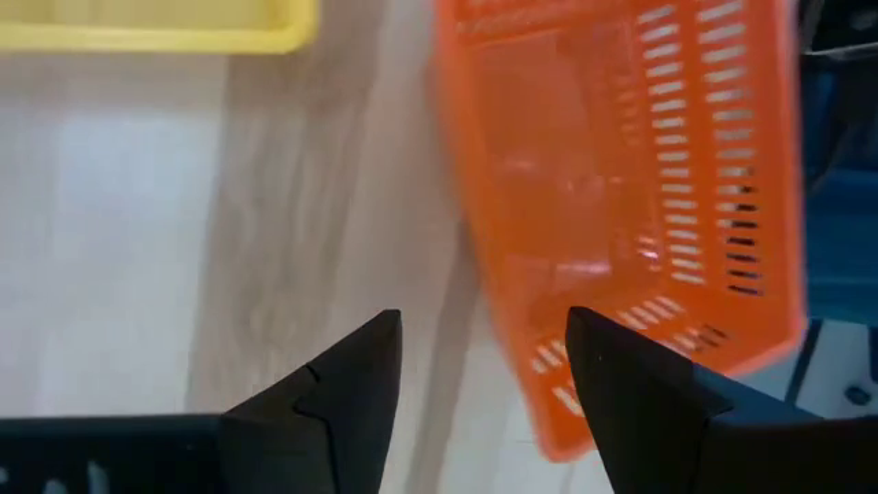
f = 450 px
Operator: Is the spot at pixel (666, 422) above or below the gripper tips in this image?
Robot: below
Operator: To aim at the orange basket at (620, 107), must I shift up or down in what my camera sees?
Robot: up
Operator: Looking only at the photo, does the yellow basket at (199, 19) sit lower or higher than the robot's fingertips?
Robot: higher
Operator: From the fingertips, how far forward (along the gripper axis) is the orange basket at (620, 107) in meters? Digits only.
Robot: 0.104
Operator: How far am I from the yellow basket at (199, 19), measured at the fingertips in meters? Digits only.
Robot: 0.132
